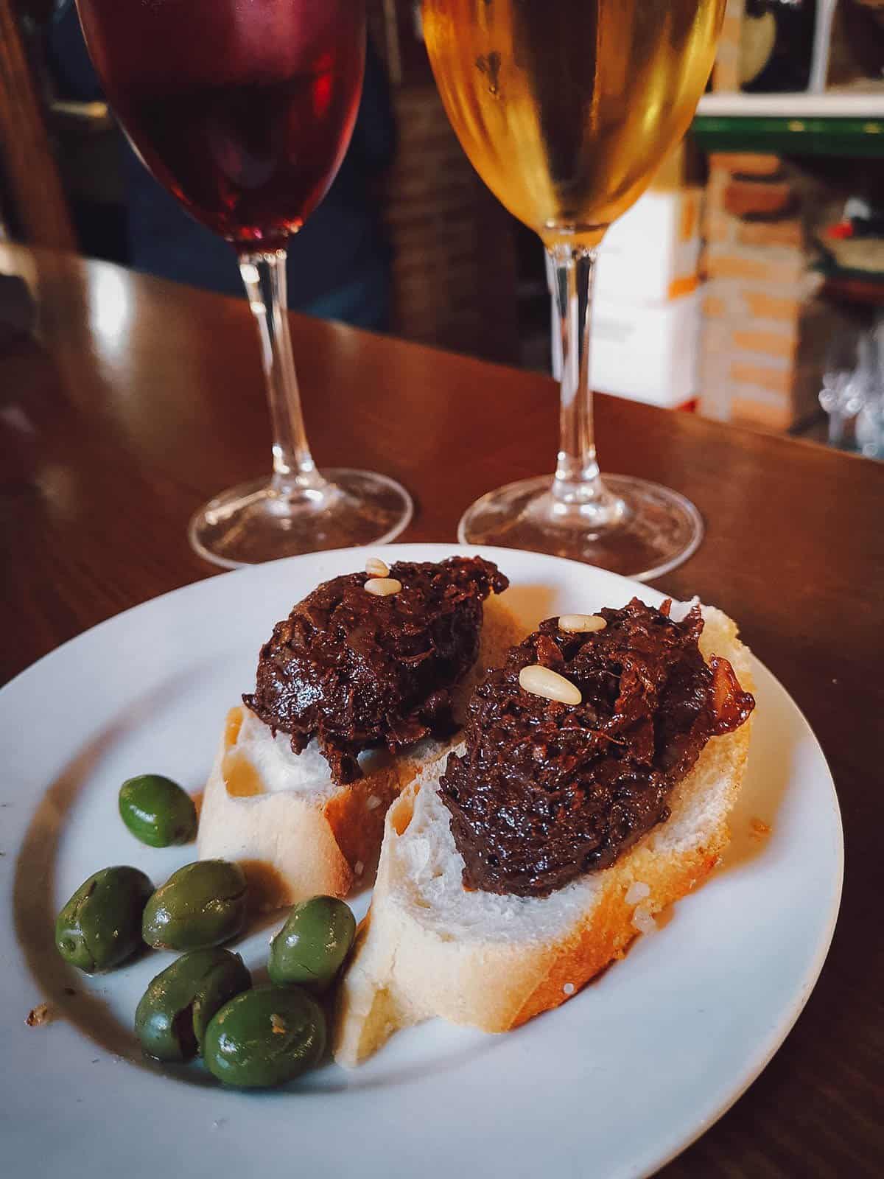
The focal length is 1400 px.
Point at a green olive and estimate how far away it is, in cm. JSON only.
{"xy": [264, 1037], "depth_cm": 24.3}
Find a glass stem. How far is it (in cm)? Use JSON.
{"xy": [577, 392], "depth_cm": 37.7}
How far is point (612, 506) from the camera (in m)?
0.390
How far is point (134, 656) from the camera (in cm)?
33.7
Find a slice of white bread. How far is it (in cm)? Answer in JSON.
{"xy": [521, 933], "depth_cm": 25.9}
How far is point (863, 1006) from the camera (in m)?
0.245
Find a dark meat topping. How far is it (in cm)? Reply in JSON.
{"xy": [585, 749], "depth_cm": 26.0}
